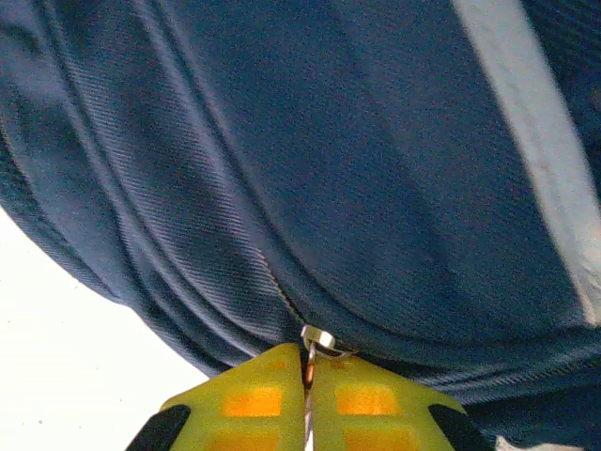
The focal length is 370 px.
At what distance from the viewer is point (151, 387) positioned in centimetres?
18.3

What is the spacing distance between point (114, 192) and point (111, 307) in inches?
4.84

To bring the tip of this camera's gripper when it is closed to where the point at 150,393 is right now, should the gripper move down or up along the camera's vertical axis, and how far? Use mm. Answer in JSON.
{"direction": "down", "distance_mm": 47}

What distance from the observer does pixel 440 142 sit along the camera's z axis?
0.07m

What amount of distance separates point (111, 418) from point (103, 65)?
0.572 ft

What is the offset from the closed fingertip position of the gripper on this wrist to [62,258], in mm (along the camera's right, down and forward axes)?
(-75, -26, 18)

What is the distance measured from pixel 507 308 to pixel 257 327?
0.06 metres

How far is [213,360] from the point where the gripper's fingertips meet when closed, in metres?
0.03

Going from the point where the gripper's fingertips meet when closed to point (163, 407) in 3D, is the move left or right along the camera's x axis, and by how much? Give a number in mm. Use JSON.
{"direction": "left", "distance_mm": 26}

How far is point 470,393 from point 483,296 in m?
0.03

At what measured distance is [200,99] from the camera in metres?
0.08

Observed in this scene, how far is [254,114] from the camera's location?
0.247 feet

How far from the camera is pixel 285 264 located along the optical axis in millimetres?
81

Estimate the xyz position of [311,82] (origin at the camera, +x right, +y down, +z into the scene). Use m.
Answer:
(0.002, -0.029, 0.073)

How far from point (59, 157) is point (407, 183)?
0.09 m

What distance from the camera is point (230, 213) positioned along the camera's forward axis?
0.09 metres

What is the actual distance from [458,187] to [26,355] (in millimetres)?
233

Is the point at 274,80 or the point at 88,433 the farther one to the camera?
the point at 88,433

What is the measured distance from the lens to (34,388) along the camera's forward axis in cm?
19.4

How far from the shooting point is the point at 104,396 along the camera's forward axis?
0.19m

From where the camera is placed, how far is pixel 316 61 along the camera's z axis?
7.1 centimetres

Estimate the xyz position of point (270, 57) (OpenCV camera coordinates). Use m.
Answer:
(-0.006, -0.034, 0.073)

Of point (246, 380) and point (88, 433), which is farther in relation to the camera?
point (88, 433)

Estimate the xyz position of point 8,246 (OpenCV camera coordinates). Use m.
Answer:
(-0.168, 0.010, 0.208)
